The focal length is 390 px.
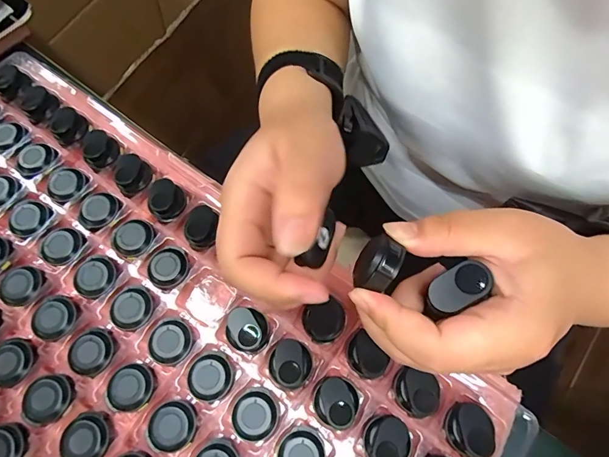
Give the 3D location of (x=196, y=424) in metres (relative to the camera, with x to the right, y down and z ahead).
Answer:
(-0.067, 0.122, 0.243)

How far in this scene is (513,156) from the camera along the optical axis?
0.25m

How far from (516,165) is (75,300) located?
315 mm

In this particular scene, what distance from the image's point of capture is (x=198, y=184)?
12.15 inches

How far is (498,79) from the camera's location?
224 mm

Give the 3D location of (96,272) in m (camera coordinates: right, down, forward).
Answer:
(-0.147, 0.031, 0.277)

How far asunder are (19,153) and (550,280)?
1.231 ft

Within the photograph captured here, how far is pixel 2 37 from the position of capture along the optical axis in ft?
1.25

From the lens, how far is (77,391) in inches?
9.93

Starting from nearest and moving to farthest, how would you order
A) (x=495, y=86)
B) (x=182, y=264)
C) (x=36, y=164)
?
(x=495, y=86)
(x=182, y=264)
(x=36, y=164)

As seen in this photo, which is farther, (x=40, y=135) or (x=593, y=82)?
(x=40, y=135)

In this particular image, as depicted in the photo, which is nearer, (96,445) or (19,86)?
(96,445)

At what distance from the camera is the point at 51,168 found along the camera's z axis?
1.033 feet

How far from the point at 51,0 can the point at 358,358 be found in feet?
2.89

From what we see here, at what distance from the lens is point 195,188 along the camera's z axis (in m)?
0.31

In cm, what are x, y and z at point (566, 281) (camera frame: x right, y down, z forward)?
(11.1, 2.3, 16.2)

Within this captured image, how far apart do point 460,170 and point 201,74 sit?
466 millimetres

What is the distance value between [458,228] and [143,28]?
1.05 m

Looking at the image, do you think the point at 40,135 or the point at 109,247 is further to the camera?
the point at 40,135

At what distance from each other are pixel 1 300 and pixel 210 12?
1.551ft

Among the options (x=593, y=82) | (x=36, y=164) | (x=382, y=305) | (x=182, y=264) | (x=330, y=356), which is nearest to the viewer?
(x=382, y=305)

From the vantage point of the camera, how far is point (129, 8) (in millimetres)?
919

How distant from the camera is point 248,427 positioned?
0.788 ft
